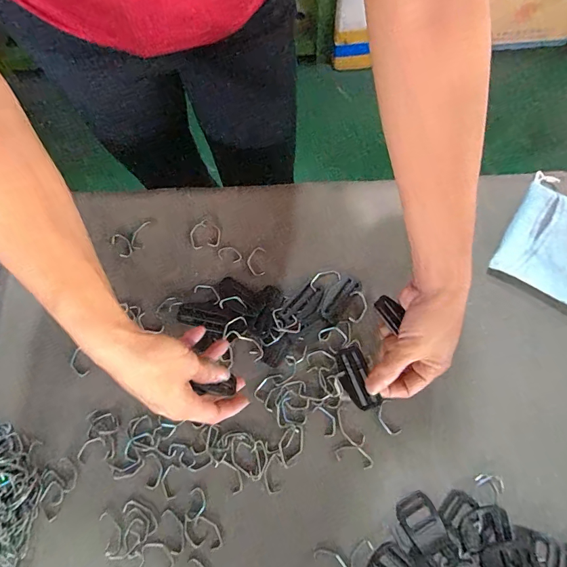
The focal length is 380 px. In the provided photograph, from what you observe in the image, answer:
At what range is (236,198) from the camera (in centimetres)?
47.8

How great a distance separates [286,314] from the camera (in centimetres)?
42.6

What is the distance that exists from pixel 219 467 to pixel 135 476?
8.6 cm

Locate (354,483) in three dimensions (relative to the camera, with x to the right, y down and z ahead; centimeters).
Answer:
(7.1, 19.9, 38.6)

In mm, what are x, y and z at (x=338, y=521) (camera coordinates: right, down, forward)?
(54, 232, 377)

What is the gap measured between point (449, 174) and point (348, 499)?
316mm

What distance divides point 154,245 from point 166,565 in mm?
334

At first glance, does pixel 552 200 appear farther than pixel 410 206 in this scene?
Yes

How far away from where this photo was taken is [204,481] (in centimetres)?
38.9

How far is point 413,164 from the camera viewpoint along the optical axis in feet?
0.991

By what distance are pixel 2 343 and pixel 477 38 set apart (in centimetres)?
53.5

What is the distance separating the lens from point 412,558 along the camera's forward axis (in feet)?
1.198

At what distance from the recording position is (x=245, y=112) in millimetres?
508

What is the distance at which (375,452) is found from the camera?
0.393 metres

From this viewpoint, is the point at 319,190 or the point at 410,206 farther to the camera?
the point at 319,190

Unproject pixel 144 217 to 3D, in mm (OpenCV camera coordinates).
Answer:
(-172, -82, 474)

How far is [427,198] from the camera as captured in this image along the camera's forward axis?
308 millimetres

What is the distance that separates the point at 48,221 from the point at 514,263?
442 millimetres

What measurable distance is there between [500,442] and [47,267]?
1.447 ft

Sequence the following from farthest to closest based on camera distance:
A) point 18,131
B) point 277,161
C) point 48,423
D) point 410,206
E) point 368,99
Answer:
point 368,99
point 277,161
point 48,423
point 410,206
point 18,131

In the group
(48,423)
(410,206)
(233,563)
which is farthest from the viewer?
(48,423)

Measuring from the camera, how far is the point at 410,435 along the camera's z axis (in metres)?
0.397

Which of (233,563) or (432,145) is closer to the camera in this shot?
(432,145)
